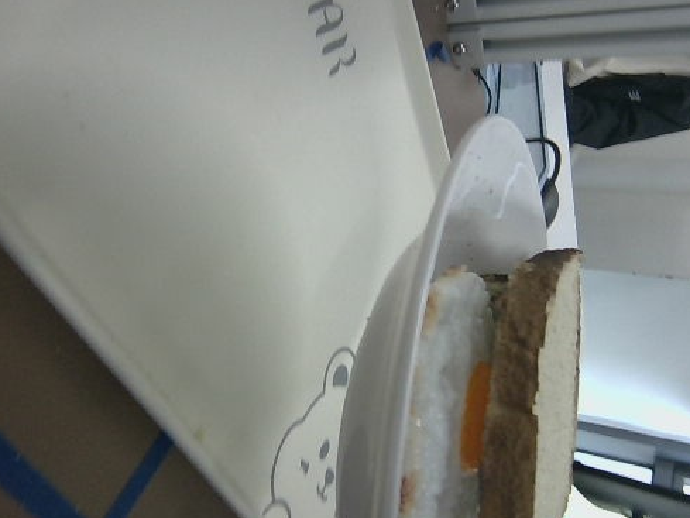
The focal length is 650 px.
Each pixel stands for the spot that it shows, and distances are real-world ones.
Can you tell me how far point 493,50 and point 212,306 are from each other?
0.895 ft

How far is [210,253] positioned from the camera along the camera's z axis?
0.24 m

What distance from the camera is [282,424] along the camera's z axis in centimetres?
28.3

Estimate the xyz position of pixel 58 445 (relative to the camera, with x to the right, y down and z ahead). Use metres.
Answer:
(-0.085, 0.055, 0.193)

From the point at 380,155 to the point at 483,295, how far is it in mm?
165

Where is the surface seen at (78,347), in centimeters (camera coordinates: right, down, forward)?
(-8.1, 2.7, 19.6)

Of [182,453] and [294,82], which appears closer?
[182,453]

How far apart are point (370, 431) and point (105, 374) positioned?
0.09 meters

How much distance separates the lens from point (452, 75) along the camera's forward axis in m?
0.43

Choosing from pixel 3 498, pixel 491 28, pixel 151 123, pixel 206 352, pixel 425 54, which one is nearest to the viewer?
pixel 3 498

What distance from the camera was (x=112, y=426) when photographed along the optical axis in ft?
0.68

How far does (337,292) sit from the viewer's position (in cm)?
31.7

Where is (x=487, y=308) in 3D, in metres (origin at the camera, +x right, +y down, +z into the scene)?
(0.043, 0.015, 0.200)

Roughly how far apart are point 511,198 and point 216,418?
0.462 ft

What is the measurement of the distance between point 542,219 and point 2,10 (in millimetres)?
215

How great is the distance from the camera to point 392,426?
0.16 m

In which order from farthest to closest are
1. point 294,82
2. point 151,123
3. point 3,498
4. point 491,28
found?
point 491,28 → point 294,82 → point 151,123 → point 3,498

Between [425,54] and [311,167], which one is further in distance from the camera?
[425,54]

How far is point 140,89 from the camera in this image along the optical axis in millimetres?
211

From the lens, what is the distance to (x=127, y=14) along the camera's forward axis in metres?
0.20

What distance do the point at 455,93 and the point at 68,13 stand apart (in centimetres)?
29.4

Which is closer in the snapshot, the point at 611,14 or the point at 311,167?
the point at 311,167

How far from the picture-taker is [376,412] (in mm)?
166
